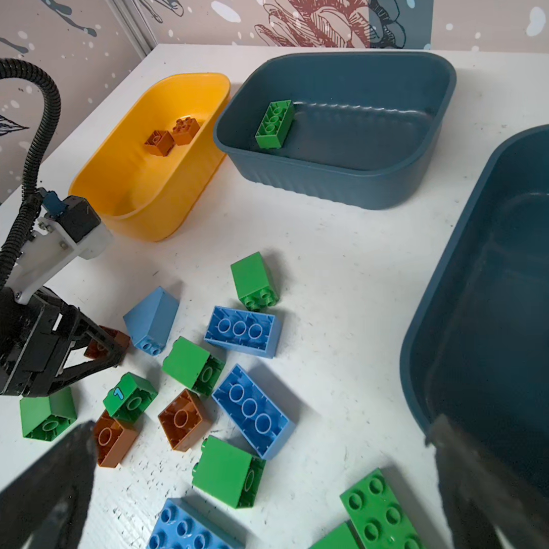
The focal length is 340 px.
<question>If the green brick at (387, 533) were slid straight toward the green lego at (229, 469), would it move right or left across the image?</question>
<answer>left</answer>
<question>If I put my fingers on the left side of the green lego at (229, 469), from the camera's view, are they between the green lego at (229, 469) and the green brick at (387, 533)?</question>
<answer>no</answer>
